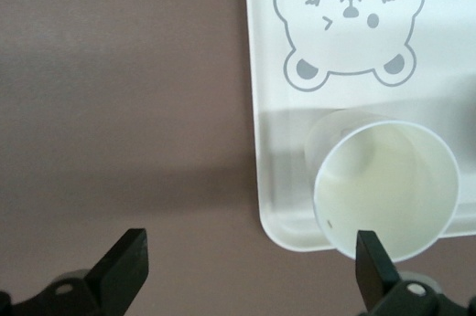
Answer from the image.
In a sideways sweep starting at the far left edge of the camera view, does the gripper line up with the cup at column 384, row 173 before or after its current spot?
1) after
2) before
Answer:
1
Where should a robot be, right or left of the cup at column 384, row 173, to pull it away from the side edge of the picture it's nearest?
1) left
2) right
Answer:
1
